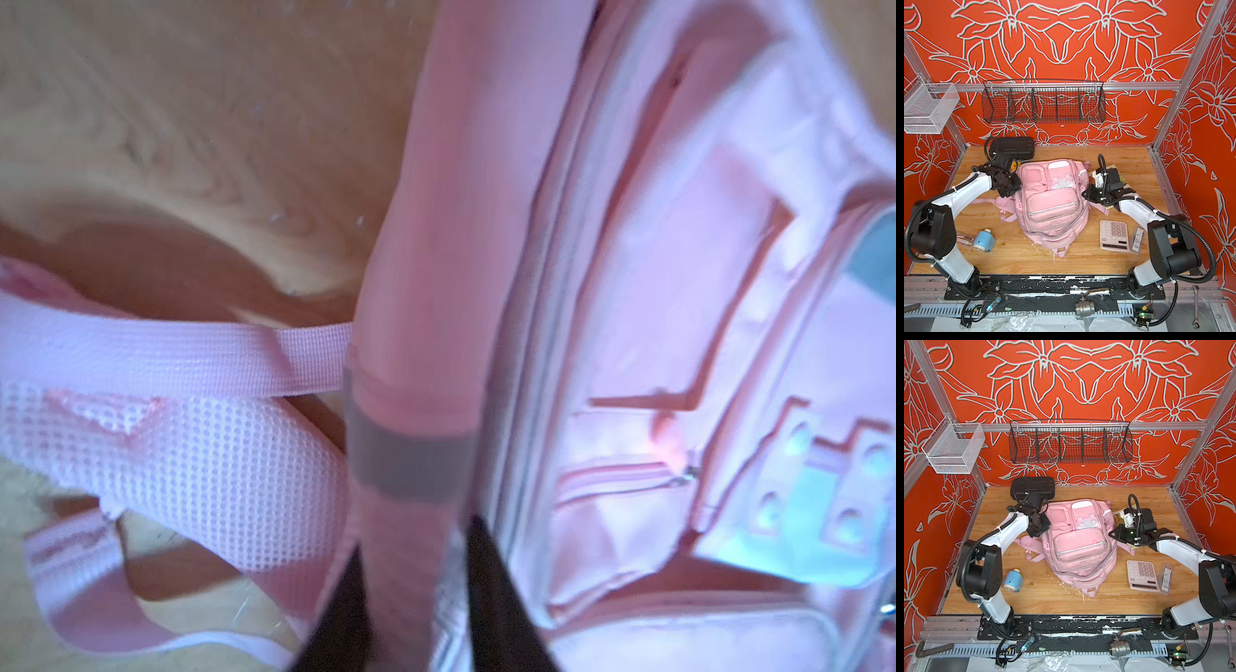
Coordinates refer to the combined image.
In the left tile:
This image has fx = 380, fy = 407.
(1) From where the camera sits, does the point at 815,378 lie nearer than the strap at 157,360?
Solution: no
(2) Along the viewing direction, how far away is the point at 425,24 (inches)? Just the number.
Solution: 6.0
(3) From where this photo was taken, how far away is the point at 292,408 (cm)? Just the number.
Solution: 15.8
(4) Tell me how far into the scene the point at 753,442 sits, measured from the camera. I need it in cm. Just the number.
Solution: 19.7
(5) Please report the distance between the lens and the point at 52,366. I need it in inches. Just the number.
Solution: 4.4
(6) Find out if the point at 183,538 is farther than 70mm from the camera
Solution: yes
